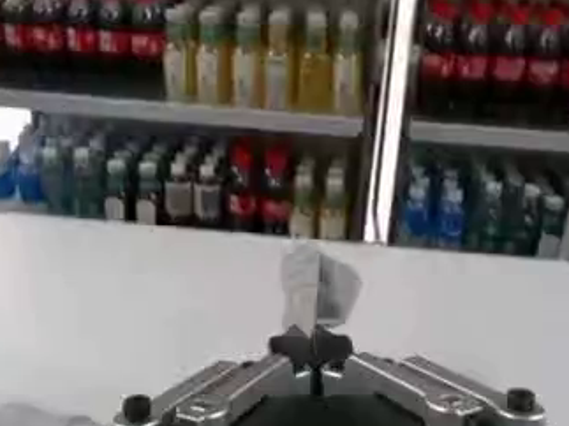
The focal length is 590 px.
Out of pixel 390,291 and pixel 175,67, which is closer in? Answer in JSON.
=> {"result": "pixel 390,291"}
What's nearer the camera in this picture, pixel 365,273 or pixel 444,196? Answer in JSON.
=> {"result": "pixel 365,273"}
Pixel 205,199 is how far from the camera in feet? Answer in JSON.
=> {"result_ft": 4}
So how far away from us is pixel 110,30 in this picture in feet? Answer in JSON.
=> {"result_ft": 4}
